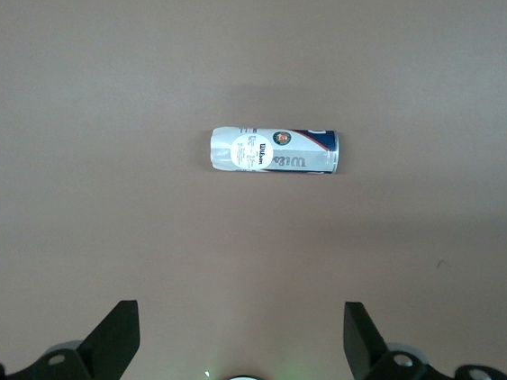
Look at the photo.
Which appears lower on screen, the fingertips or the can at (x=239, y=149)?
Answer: In the picture, the fingertips appear lower than the can at (x=239, y=149).
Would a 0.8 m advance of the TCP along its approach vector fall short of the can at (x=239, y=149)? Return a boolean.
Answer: False
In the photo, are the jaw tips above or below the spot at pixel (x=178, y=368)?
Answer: The jaw tips appear above the spot at pixel (x=178, y=368) in the photo.
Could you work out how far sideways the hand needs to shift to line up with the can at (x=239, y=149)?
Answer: Measured sideways from the fingers, the position of the can at (x=239, y=149) is 30 mm to the left.
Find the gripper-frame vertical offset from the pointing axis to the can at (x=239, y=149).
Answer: The TCP, moving up or down in the gripper frame to center on the can at (x=239, y=149), needs to go 92 mm up.
